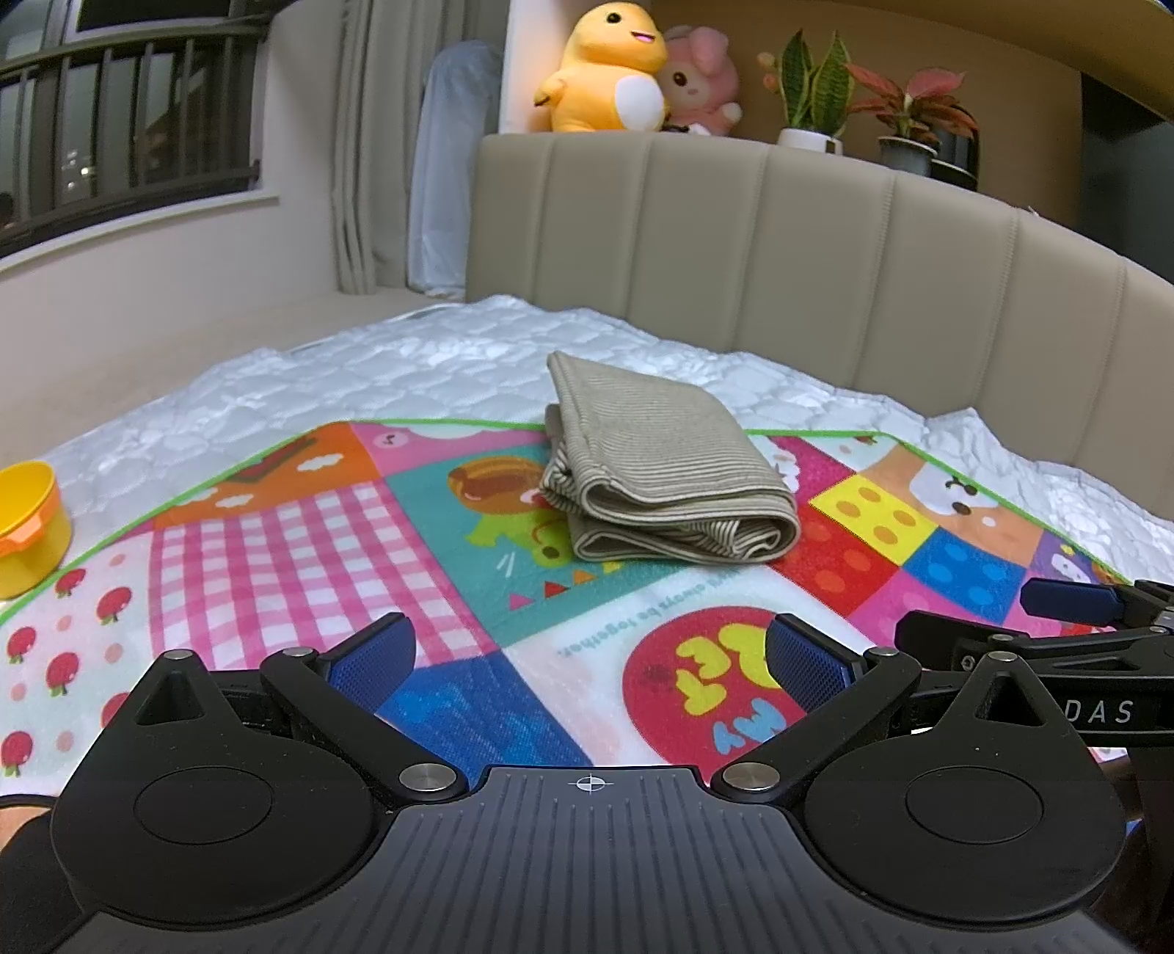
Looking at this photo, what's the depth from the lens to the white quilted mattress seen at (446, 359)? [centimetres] The camera is 65 centimetres from the white quilted mattress seen at (446, 359).
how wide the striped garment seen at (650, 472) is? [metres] roughly 0.15 metres
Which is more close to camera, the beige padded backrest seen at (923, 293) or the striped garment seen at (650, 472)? The closer one is the striped garment.
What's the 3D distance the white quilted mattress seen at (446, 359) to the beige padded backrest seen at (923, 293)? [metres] Just about 0.62 metres.
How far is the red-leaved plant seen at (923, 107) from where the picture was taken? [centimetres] 59 centimetres from the camera.
